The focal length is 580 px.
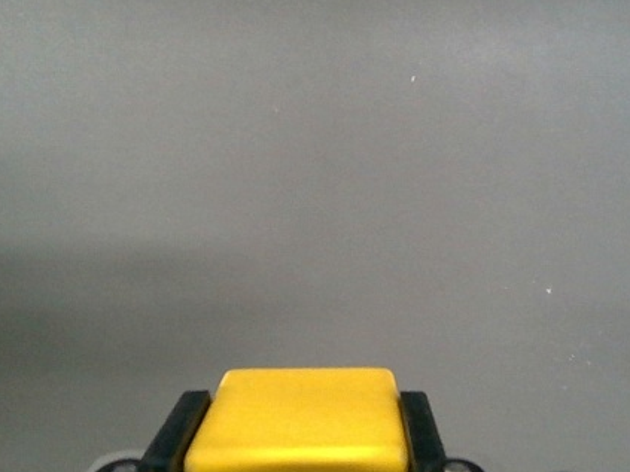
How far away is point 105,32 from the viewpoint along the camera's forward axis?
496 mm

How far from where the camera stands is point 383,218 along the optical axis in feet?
1.722

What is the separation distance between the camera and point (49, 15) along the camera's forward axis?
0.495 meters

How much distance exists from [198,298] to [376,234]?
177 millimetres

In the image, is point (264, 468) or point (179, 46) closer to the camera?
point (264, 468)

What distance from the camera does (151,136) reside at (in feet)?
1.691

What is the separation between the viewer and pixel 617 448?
572 mm

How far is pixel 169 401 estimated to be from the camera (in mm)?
575

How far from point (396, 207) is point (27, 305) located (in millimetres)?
363

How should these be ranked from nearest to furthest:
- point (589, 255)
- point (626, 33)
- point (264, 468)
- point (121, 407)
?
1. point (264, 468)
2. point (626, 33)
3. point (589, 255)
4. point (121, 407)

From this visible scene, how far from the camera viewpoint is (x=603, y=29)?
0.481 m

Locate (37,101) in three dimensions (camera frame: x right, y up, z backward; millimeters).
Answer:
(-245, 119, -512)

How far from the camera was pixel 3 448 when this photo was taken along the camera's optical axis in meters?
0.594

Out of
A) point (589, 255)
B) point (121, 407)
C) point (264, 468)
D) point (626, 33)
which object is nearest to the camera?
point (264, 468)

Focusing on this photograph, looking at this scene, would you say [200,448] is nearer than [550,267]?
Yes

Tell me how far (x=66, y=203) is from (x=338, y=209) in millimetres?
250

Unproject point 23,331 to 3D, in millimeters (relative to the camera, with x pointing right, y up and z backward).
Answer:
(-282, -92, -563)

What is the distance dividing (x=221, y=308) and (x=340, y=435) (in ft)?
1.417

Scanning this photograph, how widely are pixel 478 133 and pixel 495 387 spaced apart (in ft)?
0.814

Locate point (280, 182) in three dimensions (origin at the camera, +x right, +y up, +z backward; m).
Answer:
(-0.031, 0.048, -0.521)

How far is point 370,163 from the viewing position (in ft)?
1.685

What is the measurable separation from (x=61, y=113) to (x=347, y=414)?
0.466m

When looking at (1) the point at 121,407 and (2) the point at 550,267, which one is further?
(1) the point at 121,407
